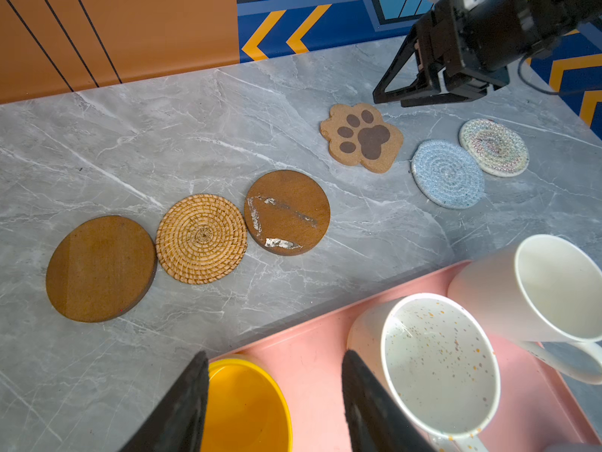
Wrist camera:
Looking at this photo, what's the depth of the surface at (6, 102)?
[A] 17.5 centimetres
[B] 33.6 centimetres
B
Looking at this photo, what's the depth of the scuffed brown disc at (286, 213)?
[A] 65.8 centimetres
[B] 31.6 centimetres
B
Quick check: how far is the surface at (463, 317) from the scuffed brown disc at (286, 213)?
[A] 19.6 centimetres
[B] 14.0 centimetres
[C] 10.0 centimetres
A
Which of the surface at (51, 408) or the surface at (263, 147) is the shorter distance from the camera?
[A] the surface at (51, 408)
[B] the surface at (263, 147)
A
